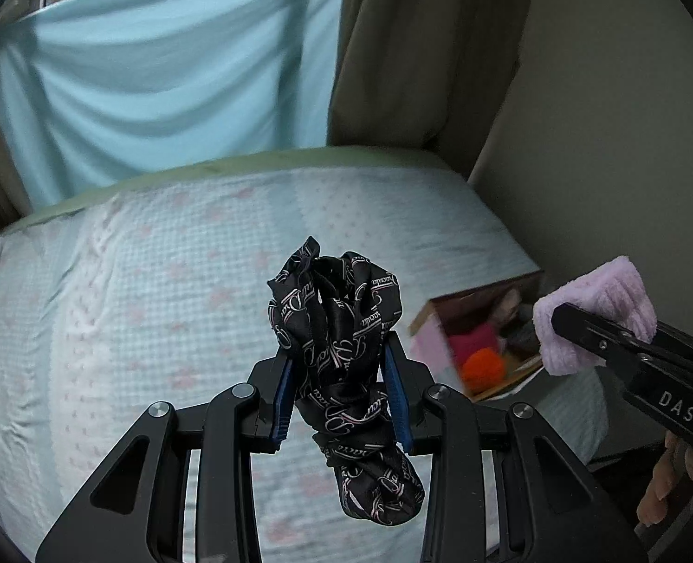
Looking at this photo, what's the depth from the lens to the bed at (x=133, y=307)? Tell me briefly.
Depth: 45.8 cm.
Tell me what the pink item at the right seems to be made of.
Soft, fluffy towel-like fabric
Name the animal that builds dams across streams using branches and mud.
The beaver
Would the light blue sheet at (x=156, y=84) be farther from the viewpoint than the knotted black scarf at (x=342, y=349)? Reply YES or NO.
YES
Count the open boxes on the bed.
There is one open box on the bed.
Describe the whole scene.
A black gripper holds up a bunched piece of dark patterned fabric above a bed with a pale, patterned cover. An open box with colourful soft-looking items sits on the right side of the bed, and another black gripper arm holds something pink and fluffy. A light blue cloth hangs at the back beside darker drapes.
